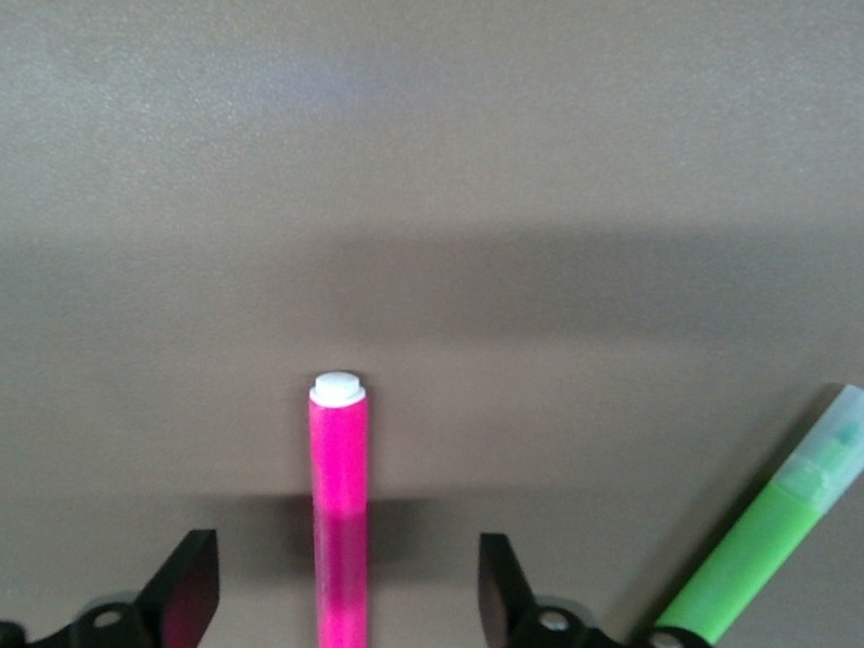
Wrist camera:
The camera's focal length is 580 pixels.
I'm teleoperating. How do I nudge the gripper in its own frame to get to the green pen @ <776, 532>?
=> 122 millimeters to the right / 6 millimeters up / 0 millimeters forward
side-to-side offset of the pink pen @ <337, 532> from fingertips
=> 4 millimeters to the left
